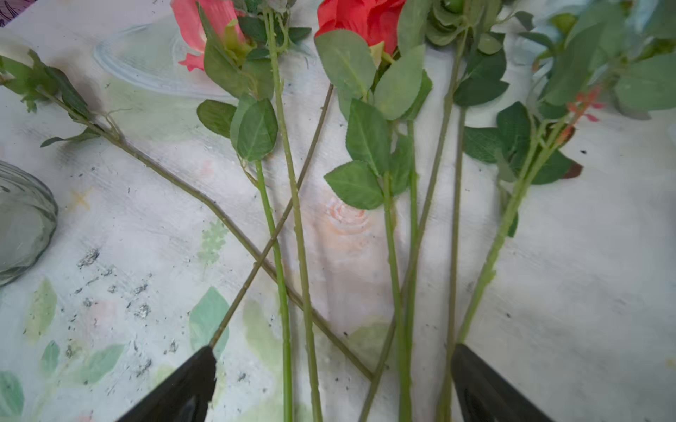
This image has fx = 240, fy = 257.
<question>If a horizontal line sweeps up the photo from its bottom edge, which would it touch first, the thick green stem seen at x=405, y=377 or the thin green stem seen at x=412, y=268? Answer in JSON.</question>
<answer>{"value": "the thick green stem"}</answer>
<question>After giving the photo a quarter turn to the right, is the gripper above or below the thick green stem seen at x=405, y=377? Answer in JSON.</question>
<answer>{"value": "above"}</answer>
